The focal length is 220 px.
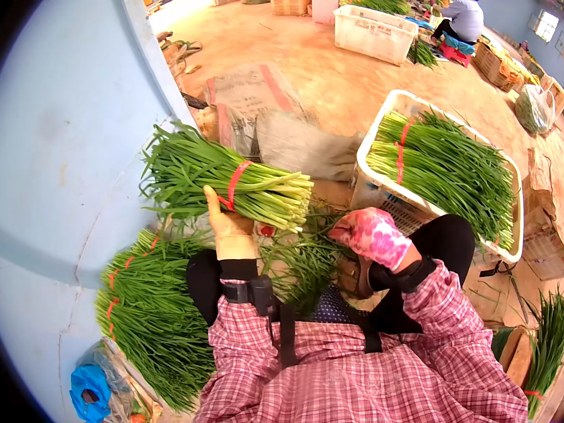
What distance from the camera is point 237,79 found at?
1181 millimetres

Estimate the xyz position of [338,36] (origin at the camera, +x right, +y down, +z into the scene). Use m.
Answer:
(0.426, -1.455, 1.339)

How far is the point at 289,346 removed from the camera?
0.344m

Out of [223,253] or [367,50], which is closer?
[223,253]

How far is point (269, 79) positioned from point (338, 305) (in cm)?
131.4

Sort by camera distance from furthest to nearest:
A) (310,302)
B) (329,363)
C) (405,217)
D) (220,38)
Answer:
(220,38), (310,302), (405,217), (329,363)

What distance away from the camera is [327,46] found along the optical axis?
55.68 inches

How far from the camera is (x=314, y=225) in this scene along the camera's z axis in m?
0.818

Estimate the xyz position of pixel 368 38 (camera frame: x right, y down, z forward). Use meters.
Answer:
(0.638, -1.375, 1.219)

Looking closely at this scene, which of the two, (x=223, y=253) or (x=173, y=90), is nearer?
(x=223, y=253)

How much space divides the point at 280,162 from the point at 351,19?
135.1cm

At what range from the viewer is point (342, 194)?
2.860 ft

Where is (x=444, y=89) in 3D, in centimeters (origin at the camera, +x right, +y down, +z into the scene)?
(129.5, -99.8, 119.3)

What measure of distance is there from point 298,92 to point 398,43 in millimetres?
973

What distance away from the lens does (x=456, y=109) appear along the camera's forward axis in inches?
42.76

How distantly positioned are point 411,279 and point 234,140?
91.2 cm

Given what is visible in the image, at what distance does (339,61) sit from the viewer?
1.327 m

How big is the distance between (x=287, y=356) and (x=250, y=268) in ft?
0.591

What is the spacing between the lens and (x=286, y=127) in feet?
3.033

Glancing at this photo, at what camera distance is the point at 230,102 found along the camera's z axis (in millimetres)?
1160

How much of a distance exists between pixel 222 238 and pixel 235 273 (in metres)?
0.068

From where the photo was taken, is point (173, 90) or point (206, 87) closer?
point (173, 90)

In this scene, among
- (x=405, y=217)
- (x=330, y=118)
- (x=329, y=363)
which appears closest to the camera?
(x=329, y=363)
